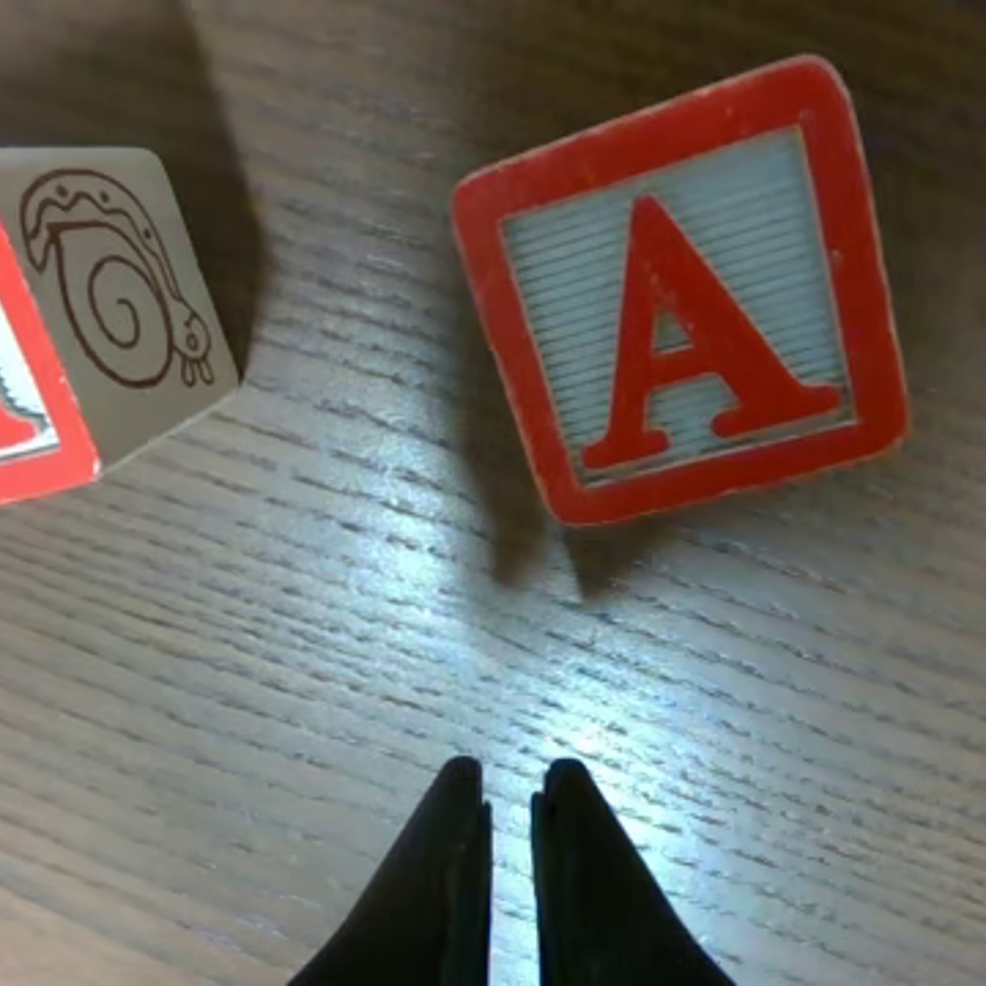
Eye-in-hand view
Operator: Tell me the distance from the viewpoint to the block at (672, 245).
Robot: Relative to the camera, the block at (672, 245) sits at a depth of 6.6 cm.
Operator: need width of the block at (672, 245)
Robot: The block at (672, 245) measures 2.9 cm across.
